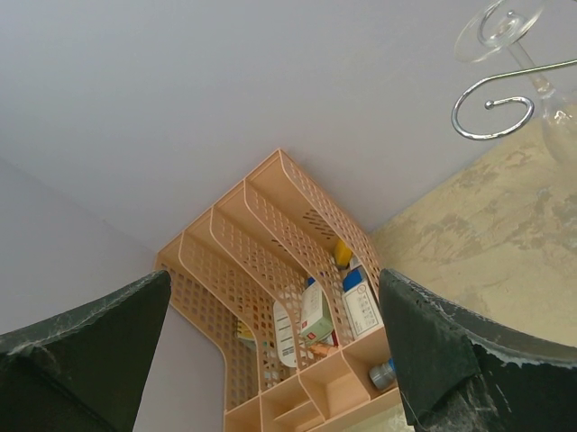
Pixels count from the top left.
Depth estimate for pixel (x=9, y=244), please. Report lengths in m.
About 0.471 metres from the camera.
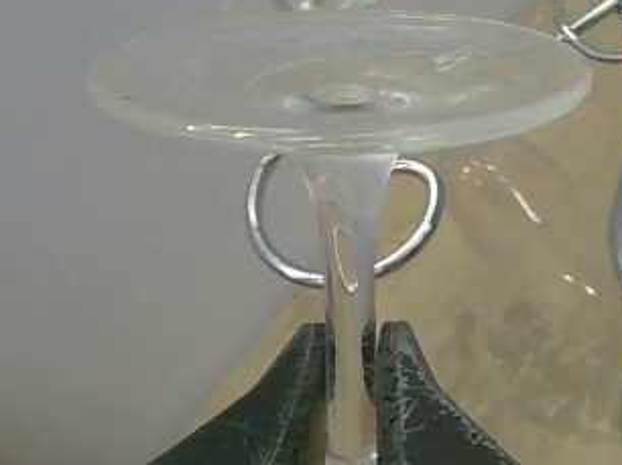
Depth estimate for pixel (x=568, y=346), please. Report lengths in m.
About 0.503 metres from the camera.
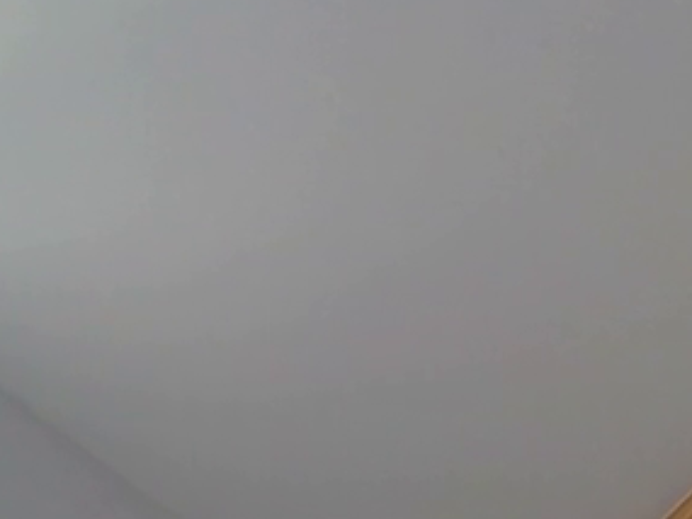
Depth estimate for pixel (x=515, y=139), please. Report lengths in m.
About 0.599 metres from the camera.
